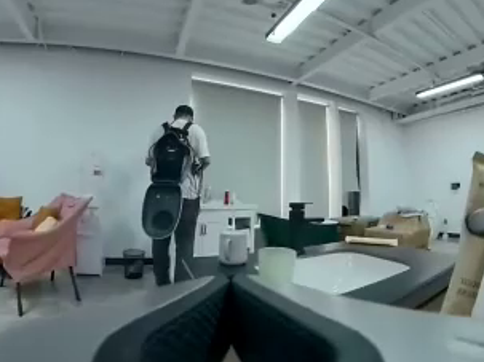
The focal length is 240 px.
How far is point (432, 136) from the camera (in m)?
4.341
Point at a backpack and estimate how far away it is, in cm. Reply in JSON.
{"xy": [170, 153], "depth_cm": 206.6}
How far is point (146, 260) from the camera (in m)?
2.820
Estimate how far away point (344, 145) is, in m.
4.415
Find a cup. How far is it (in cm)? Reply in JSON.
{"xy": [277, 262], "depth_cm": 44.9}
